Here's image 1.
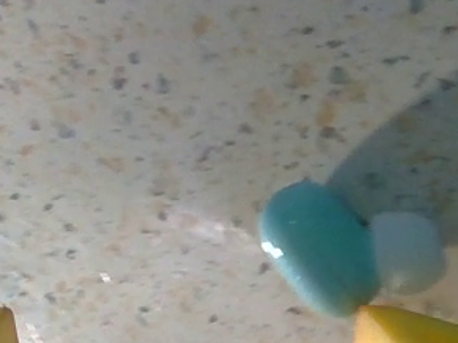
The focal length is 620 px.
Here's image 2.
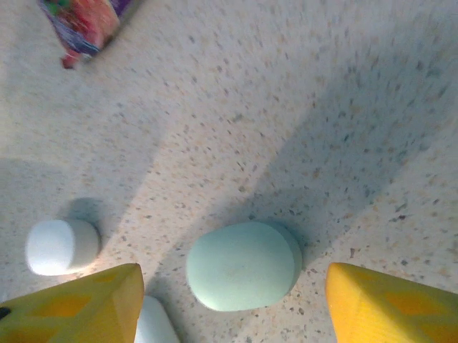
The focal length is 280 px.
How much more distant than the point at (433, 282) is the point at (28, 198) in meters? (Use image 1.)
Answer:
0.037 meters
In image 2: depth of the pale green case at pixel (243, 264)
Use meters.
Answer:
0.132 meters
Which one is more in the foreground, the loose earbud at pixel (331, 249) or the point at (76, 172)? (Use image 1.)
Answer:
the loose earbud at pixel (331, 249)
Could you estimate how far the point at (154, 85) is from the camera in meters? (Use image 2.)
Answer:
0.210 meters
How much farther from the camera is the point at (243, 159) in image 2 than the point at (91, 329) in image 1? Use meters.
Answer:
0.031 meters
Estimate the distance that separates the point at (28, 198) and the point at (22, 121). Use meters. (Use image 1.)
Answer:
0.018 meters
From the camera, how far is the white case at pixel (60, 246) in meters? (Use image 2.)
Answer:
0.195 meters
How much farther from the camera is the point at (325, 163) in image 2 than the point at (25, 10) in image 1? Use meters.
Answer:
0.025 meters
